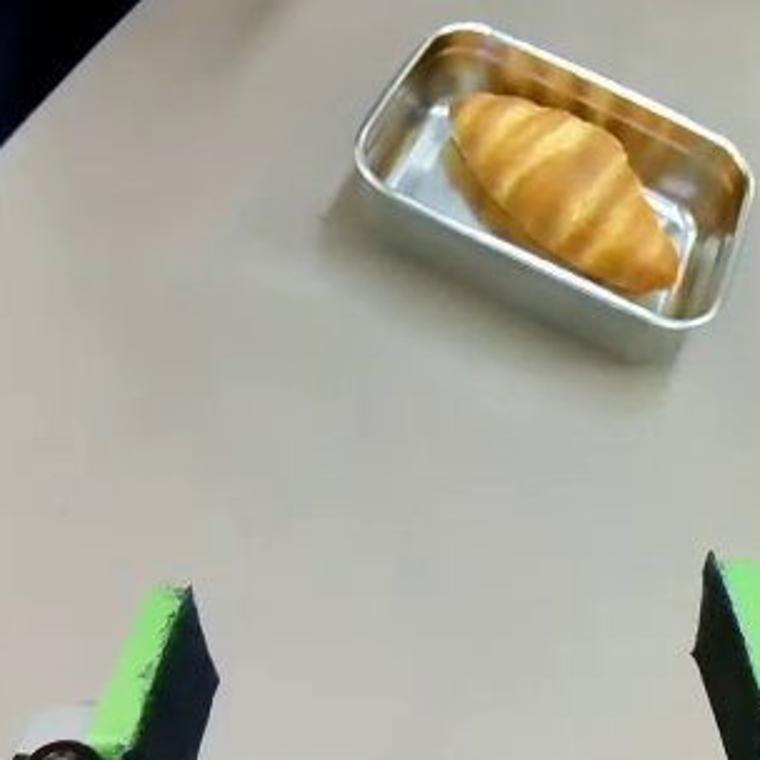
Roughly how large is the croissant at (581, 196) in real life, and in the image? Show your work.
True span ≈ 14.1 cm
Endpoints: (478, 93), (669, 284)
Apparent span = sqrt((669 - 478)^2 + (284 - 93)^2) = 270 px
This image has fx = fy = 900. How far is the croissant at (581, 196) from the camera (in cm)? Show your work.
Depth = focal length * true span / apparent span = 900 * 14.1 / 270 = 47.0 cm
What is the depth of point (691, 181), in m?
0.47
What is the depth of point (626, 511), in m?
0.41
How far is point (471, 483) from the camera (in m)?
0.40
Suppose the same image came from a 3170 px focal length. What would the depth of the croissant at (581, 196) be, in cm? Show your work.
Depth = focal length * true span / apparent span = 3170 * 14.1 / 270 = 165.5 cm
